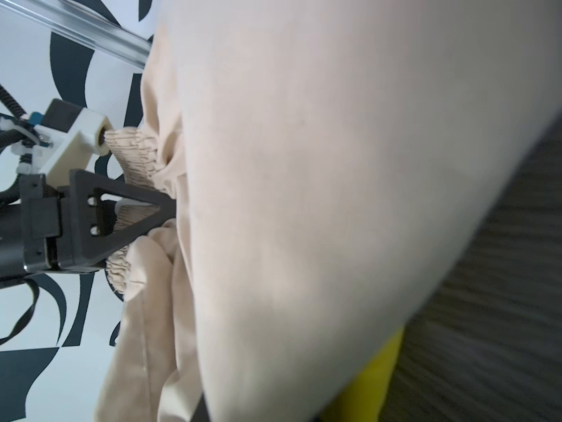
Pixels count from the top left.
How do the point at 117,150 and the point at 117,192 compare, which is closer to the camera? point at 117,192
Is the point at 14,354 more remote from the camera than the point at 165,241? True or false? True
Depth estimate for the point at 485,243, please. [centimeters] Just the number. 7.2
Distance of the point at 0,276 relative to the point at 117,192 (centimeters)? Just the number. 9.7
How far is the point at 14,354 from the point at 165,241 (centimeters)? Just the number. 41.1
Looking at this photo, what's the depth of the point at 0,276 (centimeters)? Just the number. 15.4
